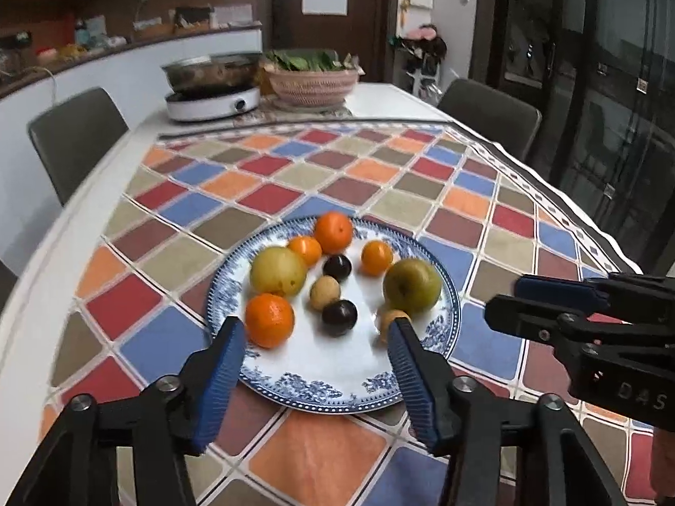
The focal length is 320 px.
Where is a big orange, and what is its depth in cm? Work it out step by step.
Position in the image: (269, 315)
Opposite edges: (265, 347), (273, 294)
Size in pixels = sqrt((273 - 265)**2 + (347 - 294)**2) = 54 px
Actual size ~ 4.0 cm
Depth = focal length * actual size / size in pixels = 320 * 4.0 / 54 = 23.7 cm
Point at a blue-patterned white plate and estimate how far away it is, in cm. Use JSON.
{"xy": [321, 373], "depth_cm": 21.2}
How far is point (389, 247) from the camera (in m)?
0.295
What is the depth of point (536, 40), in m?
1.702
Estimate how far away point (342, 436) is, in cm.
18.1
